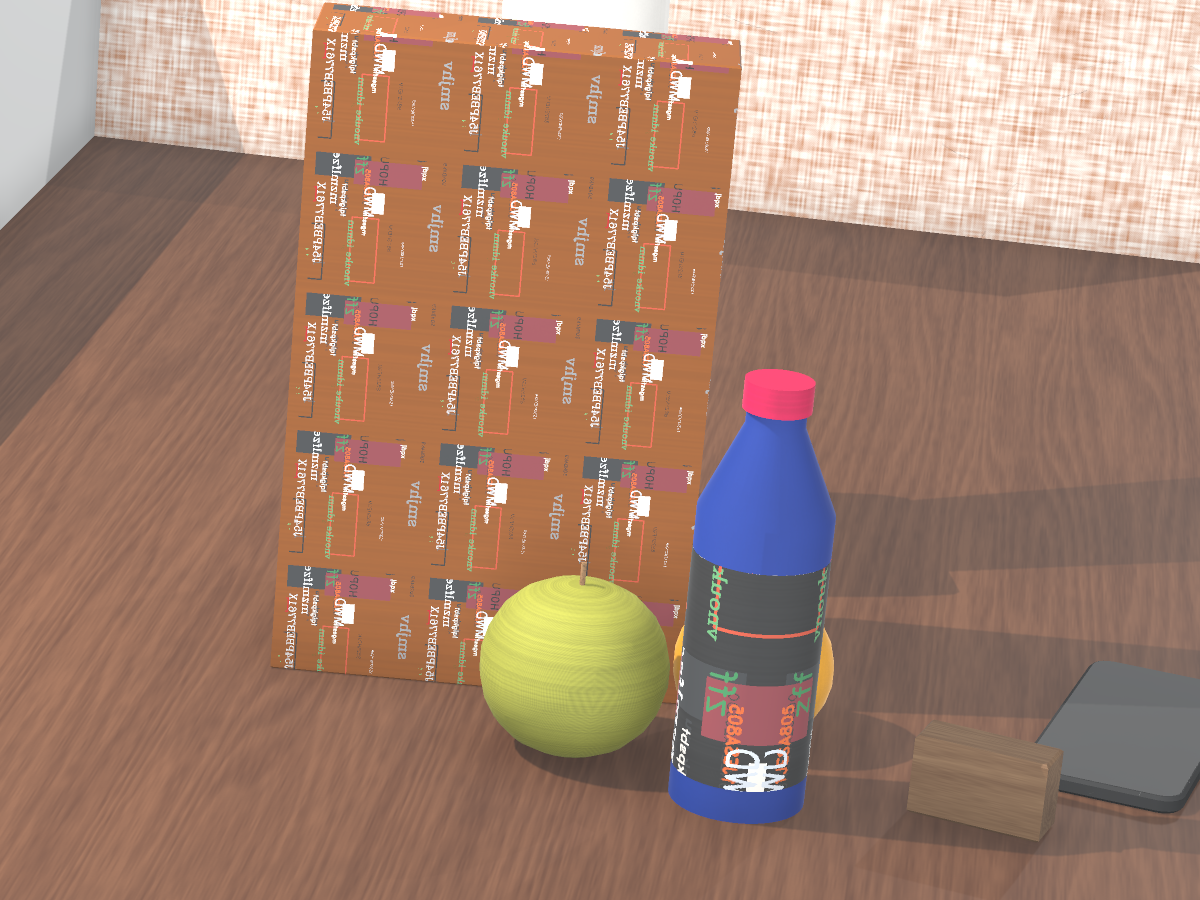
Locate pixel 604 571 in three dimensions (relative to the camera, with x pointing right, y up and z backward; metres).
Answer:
(0.002, -0.055, -1.847)

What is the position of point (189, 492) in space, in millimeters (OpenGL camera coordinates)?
(-211, -22, -2084)

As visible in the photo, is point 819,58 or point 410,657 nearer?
point 410,657

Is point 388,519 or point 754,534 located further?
point 388,519

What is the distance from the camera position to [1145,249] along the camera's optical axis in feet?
8.82

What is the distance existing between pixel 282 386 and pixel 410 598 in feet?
1.42

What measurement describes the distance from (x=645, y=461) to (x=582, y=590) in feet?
0.27

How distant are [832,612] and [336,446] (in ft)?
0.98

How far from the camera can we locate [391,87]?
177.7 centimetres

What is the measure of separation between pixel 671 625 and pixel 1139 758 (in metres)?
0.22

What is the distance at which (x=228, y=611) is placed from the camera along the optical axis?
192.9 centimetres

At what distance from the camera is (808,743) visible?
1.75 meters

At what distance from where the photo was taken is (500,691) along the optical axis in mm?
1770

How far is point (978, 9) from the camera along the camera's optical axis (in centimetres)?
265.3

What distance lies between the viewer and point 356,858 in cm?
167.5

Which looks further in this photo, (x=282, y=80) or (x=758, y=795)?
(x=282, y=80)

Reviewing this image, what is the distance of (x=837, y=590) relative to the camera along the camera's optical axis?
2.03 meters
